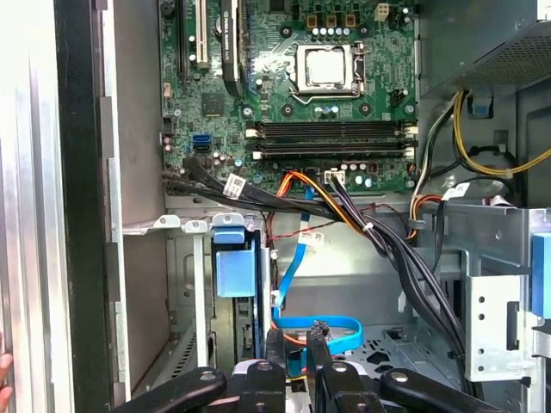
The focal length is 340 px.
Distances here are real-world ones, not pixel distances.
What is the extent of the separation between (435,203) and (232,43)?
21.0 centimetres

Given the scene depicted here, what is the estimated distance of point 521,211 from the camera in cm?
19.6

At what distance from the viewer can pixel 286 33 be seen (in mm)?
323

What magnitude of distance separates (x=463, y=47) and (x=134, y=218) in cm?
28.4

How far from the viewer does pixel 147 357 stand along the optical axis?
265mm

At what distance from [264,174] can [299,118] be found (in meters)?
0.063

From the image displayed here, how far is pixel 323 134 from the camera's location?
1.050 ft

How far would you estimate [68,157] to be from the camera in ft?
0.557

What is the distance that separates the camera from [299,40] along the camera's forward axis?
1.062 ft

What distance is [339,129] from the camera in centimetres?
32.0

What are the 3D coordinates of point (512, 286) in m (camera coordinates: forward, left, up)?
(0.190, -0.134, -0.042)

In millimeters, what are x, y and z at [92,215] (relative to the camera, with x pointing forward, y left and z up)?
(172, 92, -2)

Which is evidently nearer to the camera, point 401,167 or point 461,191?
point 461,191

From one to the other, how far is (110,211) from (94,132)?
0.040m

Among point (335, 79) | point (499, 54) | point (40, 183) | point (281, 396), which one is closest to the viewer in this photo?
point (281, 396)

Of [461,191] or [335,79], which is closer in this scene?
[461,191]

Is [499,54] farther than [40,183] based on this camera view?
No

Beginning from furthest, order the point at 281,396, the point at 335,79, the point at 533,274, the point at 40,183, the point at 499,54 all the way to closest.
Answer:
the point at 40,183 → the point at 335,79 → the point at 499,54 → the point at 533,274 → the point at 281,396

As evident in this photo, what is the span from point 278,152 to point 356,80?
10.8 cm

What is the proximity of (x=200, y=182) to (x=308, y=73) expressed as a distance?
0.147 m

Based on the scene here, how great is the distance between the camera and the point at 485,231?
0.751ft

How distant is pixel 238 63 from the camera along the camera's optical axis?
257 mm

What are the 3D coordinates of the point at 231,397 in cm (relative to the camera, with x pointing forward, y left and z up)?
(10.2, 1.3, -5.6)
